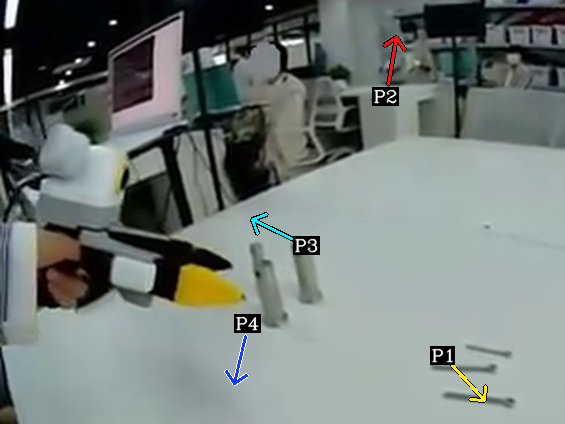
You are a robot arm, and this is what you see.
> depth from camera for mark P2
It's roughly 524 centimetres from the lens.
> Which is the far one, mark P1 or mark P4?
Mark P4 is further away.
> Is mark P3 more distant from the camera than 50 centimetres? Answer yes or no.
Yes.
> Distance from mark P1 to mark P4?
Somewhere around 20 centimetres.
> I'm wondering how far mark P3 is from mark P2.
approx 545 centimetres
